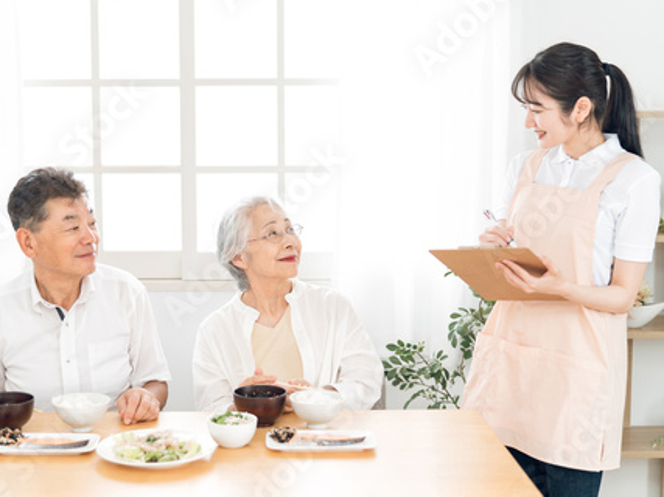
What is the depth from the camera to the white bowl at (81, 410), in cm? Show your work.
Opposite edges: (51, 403), (111, 403)
True size across the line of sight ≈ 13.7 cm
Size in pixels = 111 − 51 = 60 px
Focal length ≈ 820 px
Depth = focal length × true size ÷ size in pixels = 820 × 13.7 ÷ 60 = 187.2 cm
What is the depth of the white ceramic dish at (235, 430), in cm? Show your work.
Opposite edges: (208, 428), (256, 428)
True size across the line of sight ≈ 10.6 cm
Size in pixels = 256 − 208 = 48 px
Depth = focal length × true size ÷ size in pixels = 820 × 10.6 ÷ 48 = 181.1 cm
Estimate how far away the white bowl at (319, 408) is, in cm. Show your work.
Opposite edges: (291, 407), (344, 407)
True size across the line of sight ≈ 12.2 cm
Size in pixels = 344 − 291 = 53 px
Depth = focal length × true size ÷ size in pixels = 820 × 12.2 ÷ 53 = 188.8 cm
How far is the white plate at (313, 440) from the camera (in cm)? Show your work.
Opposite edges: (264, 440), (374, 442)
True size across the line of sight ≈ 23.7 cm
Size in pixels = √((374 − 264)² + (442 − 440)²) = 110 px
Depth = focal length × true size ÷ size in pixels = 820 × 23.7 ÷ 110 = 176.7 cm
